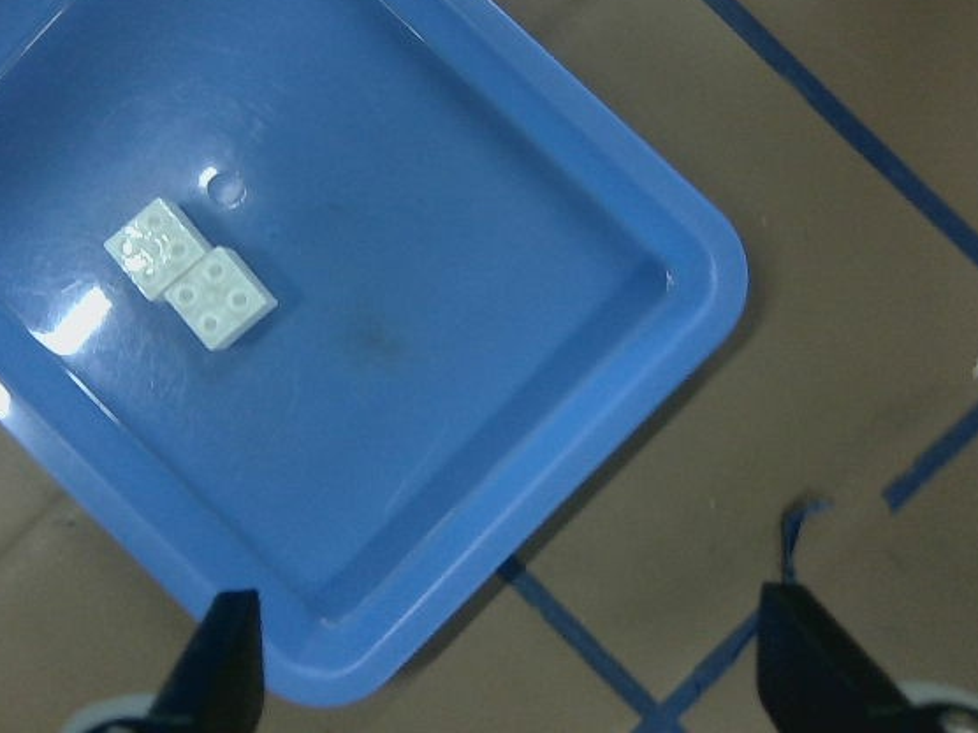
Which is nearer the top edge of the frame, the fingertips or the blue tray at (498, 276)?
the blue tray at (498, 276)
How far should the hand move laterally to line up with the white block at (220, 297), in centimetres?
10.7 centimetres left
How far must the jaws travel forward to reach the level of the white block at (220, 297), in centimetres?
19.0 centimetres
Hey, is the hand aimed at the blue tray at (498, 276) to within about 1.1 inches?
no
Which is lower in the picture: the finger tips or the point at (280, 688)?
the point at (280, 688)
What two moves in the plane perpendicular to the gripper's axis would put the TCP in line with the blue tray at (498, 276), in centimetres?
1.1 centimetres right and 5.1 centimetres up
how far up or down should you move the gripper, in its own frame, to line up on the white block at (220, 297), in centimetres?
4.3 centimetres up
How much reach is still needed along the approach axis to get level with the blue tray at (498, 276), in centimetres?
20.4 centimetres
